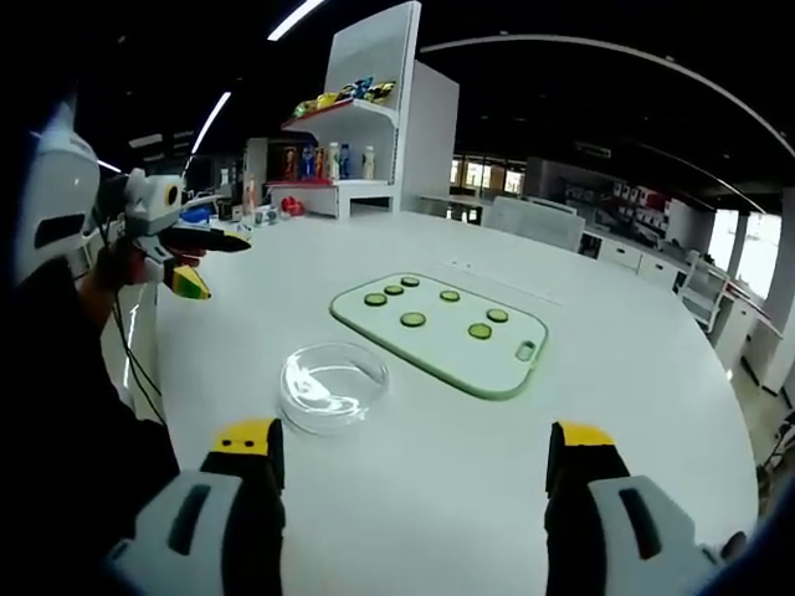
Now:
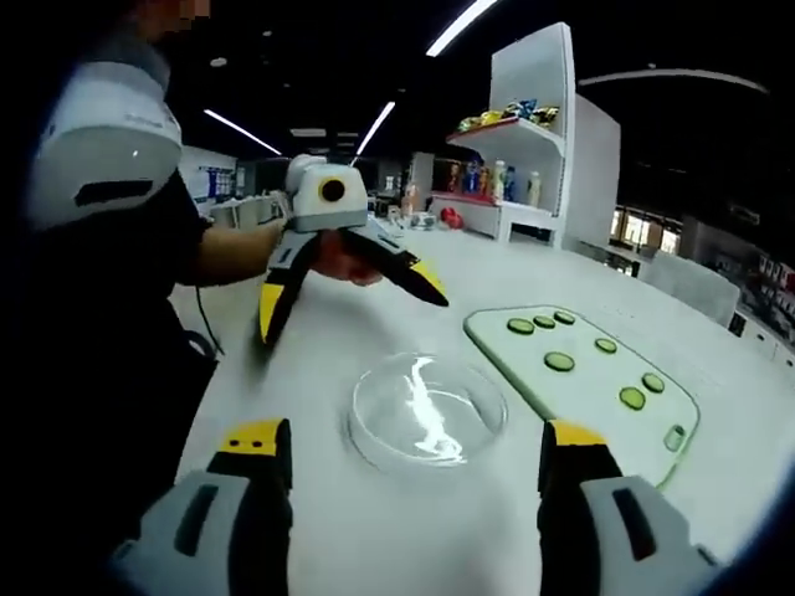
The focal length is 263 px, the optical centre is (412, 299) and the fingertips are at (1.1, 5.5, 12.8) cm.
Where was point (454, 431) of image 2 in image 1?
[352, 392]
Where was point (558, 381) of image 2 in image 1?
[415, 335]
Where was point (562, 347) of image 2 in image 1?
[412, 307]
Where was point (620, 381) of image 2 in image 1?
[467, 321]
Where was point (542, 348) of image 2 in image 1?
[396, 312]
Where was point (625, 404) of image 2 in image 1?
[474, 337]
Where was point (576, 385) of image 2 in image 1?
[431, 333]
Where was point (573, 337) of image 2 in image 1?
[420, 296]
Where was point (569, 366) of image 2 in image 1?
[422, 321]
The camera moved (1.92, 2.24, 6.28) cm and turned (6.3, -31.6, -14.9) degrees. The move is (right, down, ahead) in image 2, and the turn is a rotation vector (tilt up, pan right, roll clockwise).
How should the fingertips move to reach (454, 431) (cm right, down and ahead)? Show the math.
Match in image 1: (352, 392)
Lens distortion: too large to triangulate
Depth ≈ 16.0 cm
Right of the camera ≈ 2.9 cm
Down from the camera ≈ 9.0 cm
From the fingertips = (right, down, depth) − fingertips = (2.9, 9.0, 16.0) − (1.1, 5.5, 12.8) = (1.8, 3.5, 3.2) cm
If I closed now, would that point be between the fingertips? no
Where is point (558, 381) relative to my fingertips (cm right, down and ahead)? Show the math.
Match in image 1: (415, 335)
Lens distortion: too large to triangulate
Depth ≈ 20.2 cm
Right of the camera ≈ 13.2 cm
Down from the camera ≈ 7.5 cm
From the fingertips = (right, down, depth) − fingertips = (13.2, 7.5, 20.2) − (1.1, 5.5, 12.8) = (12.1, 2.0, 7.4) cm
If I closed now, would that point be between the fingertips? no
